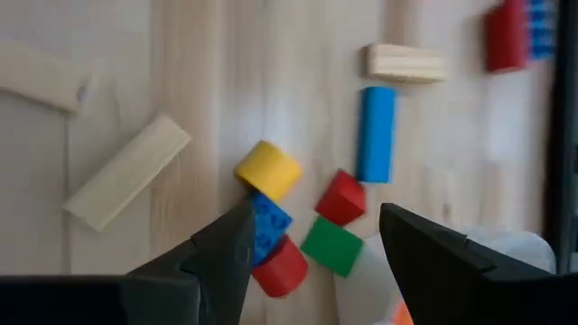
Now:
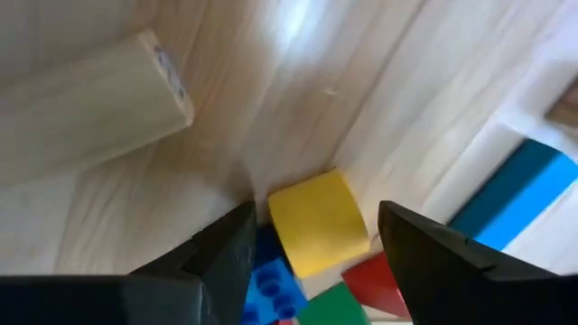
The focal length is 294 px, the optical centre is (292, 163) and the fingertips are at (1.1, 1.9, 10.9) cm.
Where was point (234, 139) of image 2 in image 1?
[213, 134]
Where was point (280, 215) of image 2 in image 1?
[248, 173]
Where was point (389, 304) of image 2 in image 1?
[353, 214]
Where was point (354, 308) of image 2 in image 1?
[344, 234]
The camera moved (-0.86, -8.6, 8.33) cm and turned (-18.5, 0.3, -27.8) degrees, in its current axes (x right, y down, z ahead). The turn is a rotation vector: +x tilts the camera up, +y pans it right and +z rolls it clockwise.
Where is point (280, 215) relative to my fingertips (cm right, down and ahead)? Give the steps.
Match in image 1: (248, 173)
Lens distortion: small
Without the rotation = (248, 173) rotated by (18.5, -0.3, 27.8) degrees = (268, 56)
Shift in y = 56 − 215 = -159 px
Pixels from centre = 56 − 163 = -107 px
Depth = (focal length × move down − pixels from centre × move ahead) / shift = (294 × (-8.6) − (-107) × 8.33) / (-159) = (-2528.4 − (-891.31)) / (-159) = -1637.09 / (-159) = 10.3 cm
Right of the camera = (x − centre x) × depth / focal length = (280 − 292) × 10.3 / 294 = -0.4 cm
Down from the camera = (y − centre y) × depth / focal length = (215 − 163) × 10.3 / 294 = 1.8 cm
From the fingertips = (right, down, depth) − fingertips = (-0.4, 1.8, 10.3) − (1.1, 1.9, 10.9) = (-1.5, -0.1, -0.6) cm
Would the fingertips close on that exact spot? yes
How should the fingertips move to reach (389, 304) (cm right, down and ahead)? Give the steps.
Match in image 1: (353, 214)
Lens distortion: small
Without the rotation = (353, 214) rotated by (18.5, -0.3, 27.8) degrees = (343, 144)
Shift in y = 144 − 304 = -160 px
Pixels from centre = 144 − 163 = -19 px
Depth = (focal length × move down − pixels from centre × move ahead) / shift = (294 × (-8.6) − (-19) × 8.33) / (-160) = (-2528.4 − (-158.27)) / (-160) = -2370.13 / (-160) = 14.8 cm
Right of the camera = (x − centre x) × depth / focal length = (389 − 292) × 14.8 / 294 = 4.9 cm
Down from the camera = (y − centre y) × depth / focal length = (304 − 163) × 14.8 / 294 = 7.1 cm
From the fingertips = (right, down, depth) − fingertips = (4.9, 7.1, 14.8) − (1.1, 1.9, 10.9) = (3.8, 5.2, 3.9) cm
Would the fingertips close on that exact spot? no
